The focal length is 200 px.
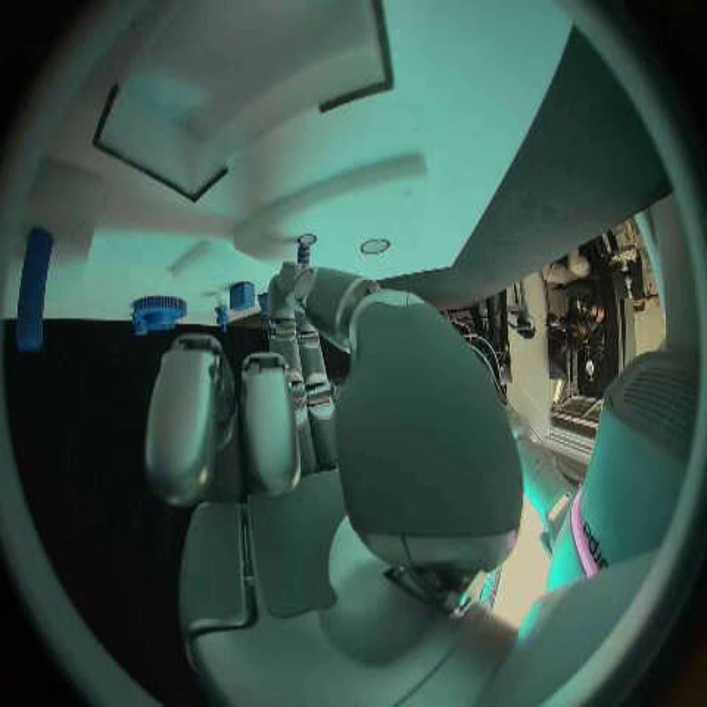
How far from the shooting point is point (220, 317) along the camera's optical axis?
0.187 metres

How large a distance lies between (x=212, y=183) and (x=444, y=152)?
0.306ft

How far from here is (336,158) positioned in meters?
0.069

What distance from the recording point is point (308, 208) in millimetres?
89

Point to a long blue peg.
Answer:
[34, 287]

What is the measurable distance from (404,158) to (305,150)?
1.69 inches

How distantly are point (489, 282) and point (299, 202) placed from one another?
1.200 feet

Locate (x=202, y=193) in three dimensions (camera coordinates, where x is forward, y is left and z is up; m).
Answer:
(0.048, 0.049, 0.042)

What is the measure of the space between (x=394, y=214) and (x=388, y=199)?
0.015 m

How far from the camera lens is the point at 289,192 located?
8.3 cm

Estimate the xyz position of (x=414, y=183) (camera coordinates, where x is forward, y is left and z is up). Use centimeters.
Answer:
(8.2, -3.2, 6.6)

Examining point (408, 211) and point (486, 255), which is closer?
point (408, 211)

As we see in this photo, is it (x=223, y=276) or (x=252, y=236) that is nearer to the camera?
(x=252, y=236)

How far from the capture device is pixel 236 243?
10.6 centimetres

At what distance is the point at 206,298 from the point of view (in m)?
0.183

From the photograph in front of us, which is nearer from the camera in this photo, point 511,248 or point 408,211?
point 408,211

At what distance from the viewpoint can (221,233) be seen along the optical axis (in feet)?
0.317

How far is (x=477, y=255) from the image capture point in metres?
0.195
